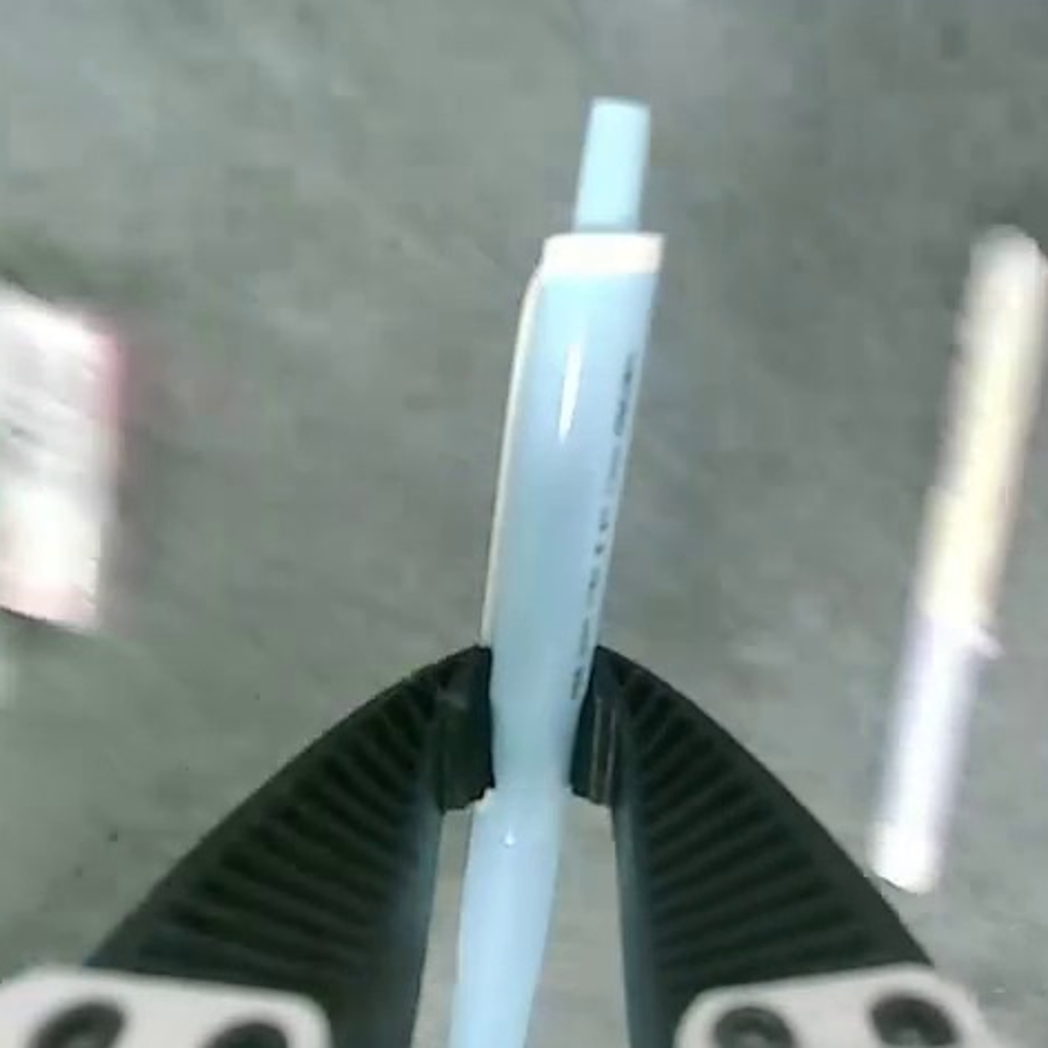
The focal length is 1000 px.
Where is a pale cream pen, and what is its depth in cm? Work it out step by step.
Pixel: (958, 567)
Opposite edges: (907, 888), (1019, 232)
Span in the image = √((1019 - 907)² + (888 - 232)²) = 665 px
True span ≈ 14.9 cm
Depth = focal length · true span / span in the image = 1000 · 14.9 / 665 = 22.4 cm
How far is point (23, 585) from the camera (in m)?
0.202
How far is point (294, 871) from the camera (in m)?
0.090
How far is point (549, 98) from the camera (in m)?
0.176
